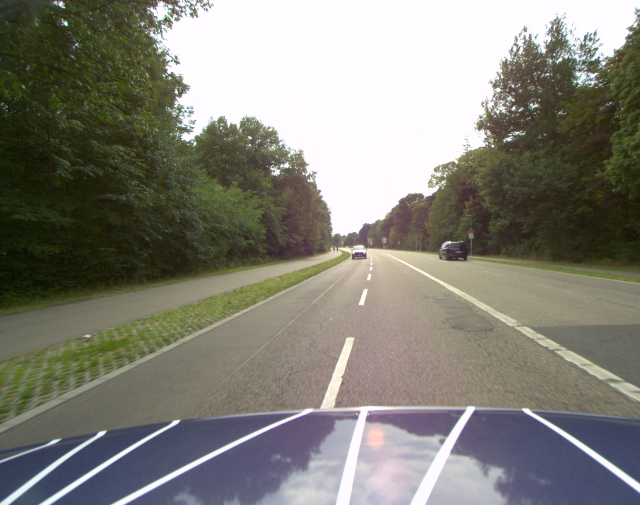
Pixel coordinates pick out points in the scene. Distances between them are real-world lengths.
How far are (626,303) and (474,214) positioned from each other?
112 feet

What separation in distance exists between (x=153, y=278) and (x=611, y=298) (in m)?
18.0

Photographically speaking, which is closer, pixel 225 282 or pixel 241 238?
pixel 225 282

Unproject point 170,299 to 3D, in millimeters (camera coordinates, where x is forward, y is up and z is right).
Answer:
(11465, -1584, -4872)

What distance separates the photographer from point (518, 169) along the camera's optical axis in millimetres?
24304

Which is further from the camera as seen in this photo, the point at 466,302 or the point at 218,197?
the point at 218,197

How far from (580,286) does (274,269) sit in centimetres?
1860

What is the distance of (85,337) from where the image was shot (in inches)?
277

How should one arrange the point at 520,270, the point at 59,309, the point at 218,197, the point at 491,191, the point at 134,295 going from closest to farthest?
the point at 59,309, the point at 134,295, the point at 520,270, the point at 218,197, the point at 491,191

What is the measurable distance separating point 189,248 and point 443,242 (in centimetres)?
4838

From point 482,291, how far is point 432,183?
183ft

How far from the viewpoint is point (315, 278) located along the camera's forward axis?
1728 centimetres

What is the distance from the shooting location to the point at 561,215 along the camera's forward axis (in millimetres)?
19737

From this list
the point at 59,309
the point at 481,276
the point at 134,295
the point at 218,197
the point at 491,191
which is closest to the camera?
the point at 59,309

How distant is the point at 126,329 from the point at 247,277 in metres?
10.9

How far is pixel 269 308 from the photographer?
9.42 metres

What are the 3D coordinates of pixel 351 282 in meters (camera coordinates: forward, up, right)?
(14.52, -1.37, 1.57)

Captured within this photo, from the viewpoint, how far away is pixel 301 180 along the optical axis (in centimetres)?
4536

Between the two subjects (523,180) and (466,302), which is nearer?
(466,302)

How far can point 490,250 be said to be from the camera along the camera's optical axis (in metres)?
36.7

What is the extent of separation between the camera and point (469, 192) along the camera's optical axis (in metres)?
44.9

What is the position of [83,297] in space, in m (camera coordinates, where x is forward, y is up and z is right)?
(12.68, -1.60, -8.28)

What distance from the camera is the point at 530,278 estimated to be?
12.3 metres
